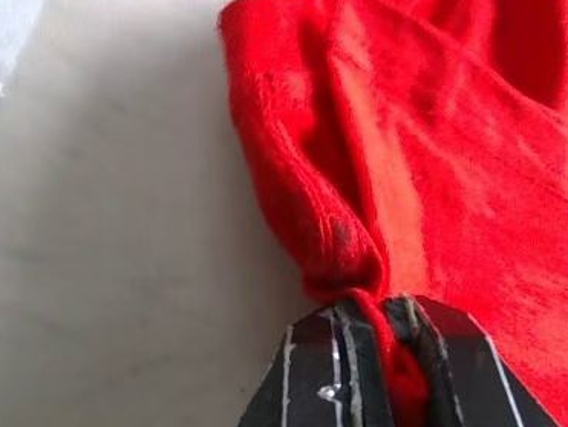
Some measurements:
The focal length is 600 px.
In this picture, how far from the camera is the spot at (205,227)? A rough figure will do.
I'd say 11 centimeters.
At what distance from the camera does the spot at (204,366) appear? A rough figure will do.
The spot at (204,366) sits about 10 centimeters away.
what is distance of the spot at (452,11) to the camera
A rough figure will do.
16 centimeters or so.
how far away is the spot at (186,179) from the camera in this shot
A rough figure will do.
I'd estimate 11 centimeters.
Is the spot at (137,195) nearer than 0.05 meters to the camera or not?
no
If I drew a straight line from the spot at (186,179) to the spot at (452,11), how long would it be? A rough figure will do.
My estimate is 9 centimeters.
